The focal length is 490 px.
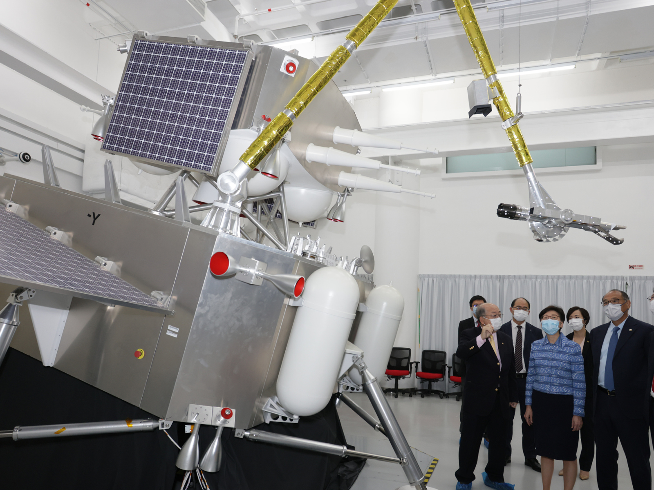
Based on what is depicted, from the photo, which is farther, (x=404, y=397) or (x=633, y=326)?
(x=404, y=397)

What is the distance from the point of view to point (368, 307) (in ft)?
15.1

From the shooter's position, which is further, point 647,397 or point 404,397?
point 404,397

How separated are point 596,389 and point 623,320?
703 mm

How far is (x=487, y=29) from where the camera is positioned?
759 cm

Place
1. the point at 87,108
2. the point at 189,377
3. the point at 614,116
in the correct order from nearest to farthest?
1. the point at 189,377
2. the point at 87,108
3. the point at 614,116

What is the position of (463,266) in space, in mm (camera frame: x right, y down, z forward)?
(3447, 541, 12110)

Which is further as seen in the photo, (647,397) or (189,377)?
(647,397)

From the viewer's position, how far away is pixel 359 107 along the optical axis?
13583 millimetres

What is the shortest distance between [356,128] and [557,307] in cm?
280

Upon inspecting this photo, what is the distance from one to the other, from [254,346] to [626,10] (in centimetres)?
741

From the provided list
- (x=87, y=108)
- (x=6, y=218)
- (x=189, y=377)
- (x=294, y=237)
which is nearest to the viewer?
(x=189, y=377)

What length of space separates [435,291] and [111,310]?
33.3 ft

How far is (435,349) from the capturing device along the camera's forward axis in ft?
38.8

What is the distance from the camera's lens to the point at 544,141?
9.86m

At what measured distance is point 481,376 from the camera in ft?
15.4

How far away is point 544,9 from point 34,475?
820 centimetres

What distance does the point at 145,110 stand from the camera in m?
3.79

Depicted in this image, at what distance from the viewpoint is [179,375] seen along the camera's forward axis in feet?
8.68

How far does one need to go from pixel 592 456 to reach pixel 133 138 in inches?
221

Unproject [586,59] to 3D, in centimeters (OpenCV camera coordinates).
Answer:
(466, -334, 853)

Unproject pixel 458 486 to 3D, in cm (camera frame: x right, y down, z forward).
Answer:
(127, 234, 464)

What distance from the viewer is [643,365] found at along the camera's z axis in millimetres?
4105
